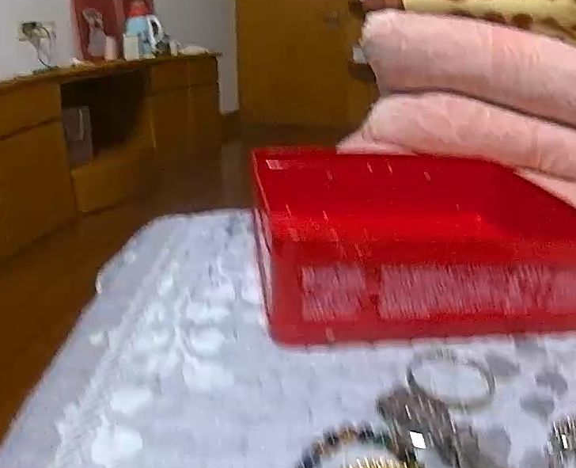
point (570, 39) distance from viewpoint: 94 centimeters
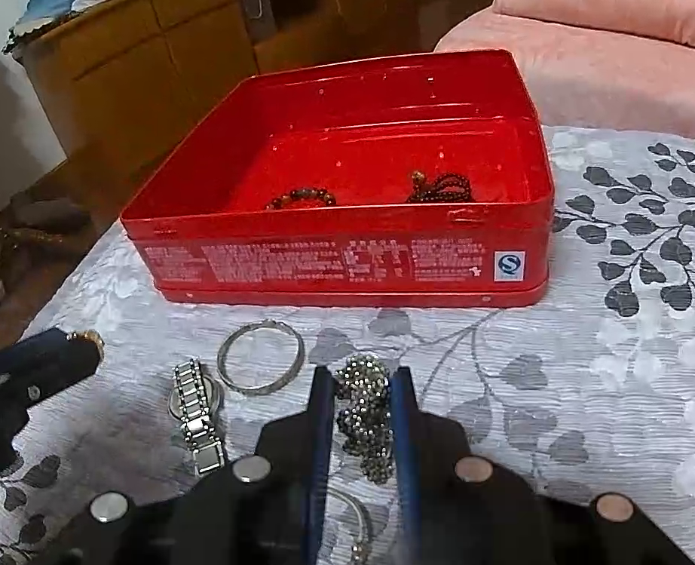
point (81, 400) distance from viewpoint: 25 centimeters
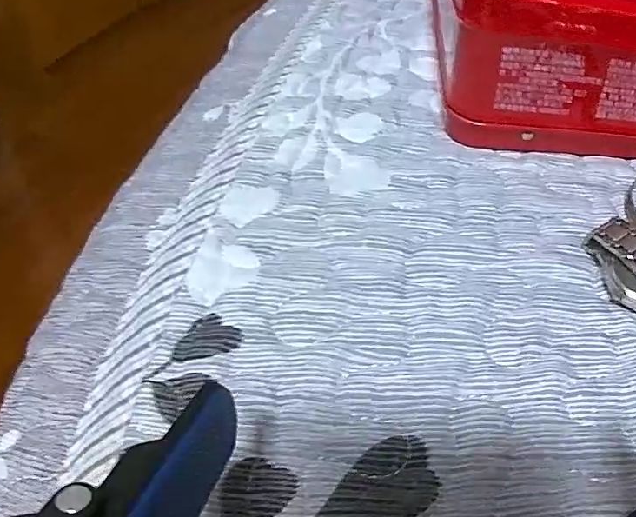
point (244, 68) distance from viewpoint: 27 centimeters
